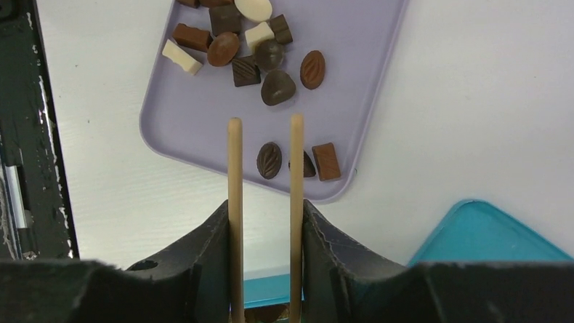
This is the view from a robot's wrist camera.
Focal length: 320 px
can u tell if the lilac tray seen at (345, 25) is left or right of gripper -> Right
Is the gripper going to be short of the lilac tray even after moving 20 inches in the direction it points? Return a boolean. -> False
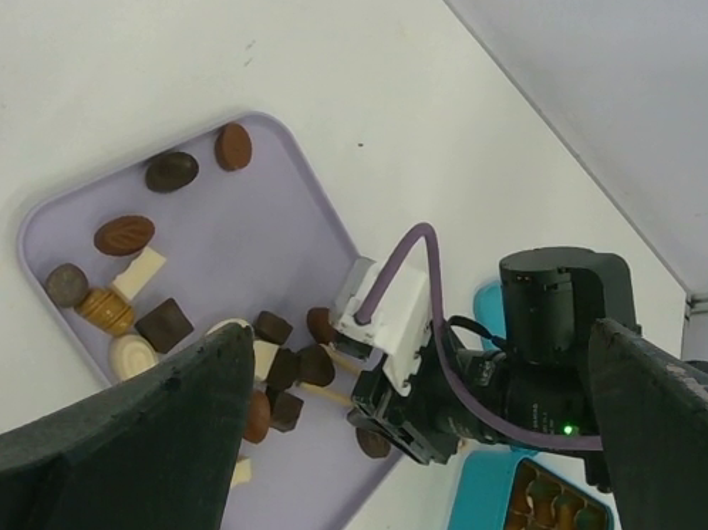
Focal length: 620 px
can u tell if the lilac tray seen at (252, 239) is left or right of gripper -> Left
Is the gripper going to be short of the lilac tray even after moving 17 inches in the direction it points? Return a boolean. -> False
